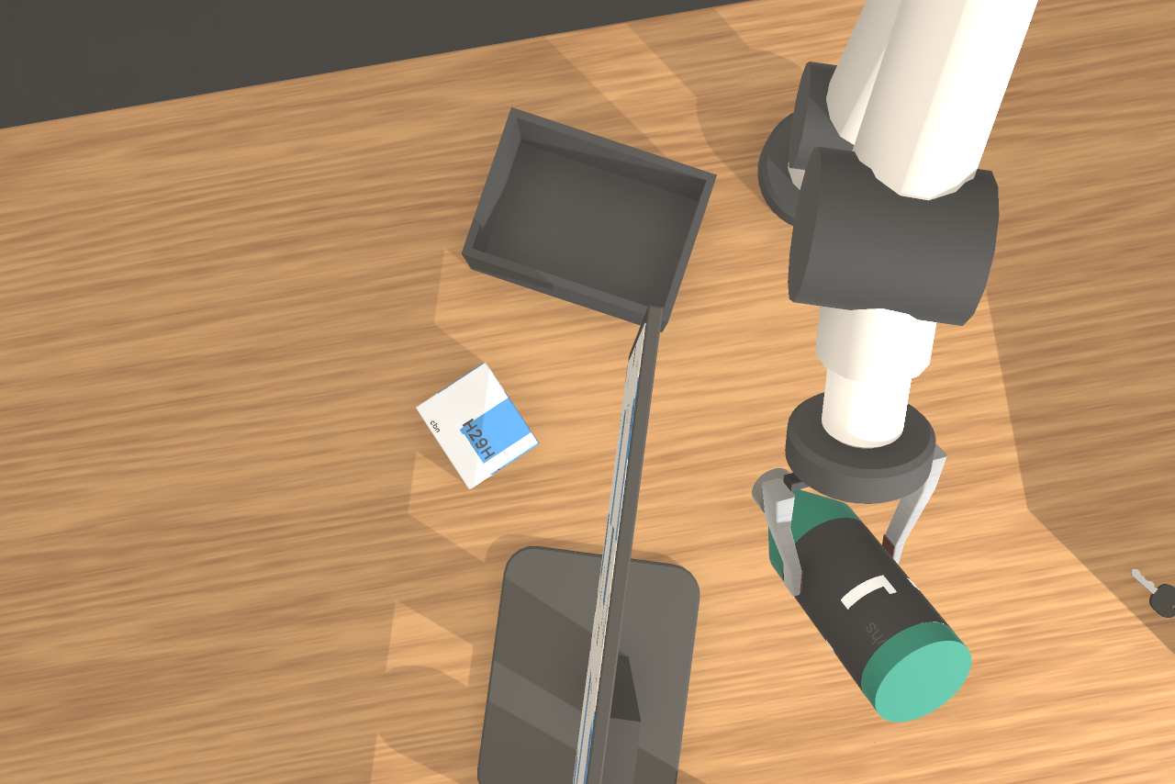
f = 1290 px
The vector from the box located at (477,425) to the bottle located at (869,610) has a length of 46 centimeters.
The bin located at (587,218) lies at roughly 113 centimeters from the camera.
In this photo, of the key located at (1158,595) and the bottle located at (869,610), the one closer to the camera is the bottle.
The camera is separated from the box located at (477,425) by 109 centimeters.
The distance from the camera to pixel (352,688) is 111 centimeters.
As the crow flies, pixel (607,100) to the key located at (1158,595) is 64 centimeters.
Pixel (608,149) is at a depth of 105 centimeters.
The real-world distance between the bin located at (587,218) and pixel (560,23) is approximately 72 centimeters.
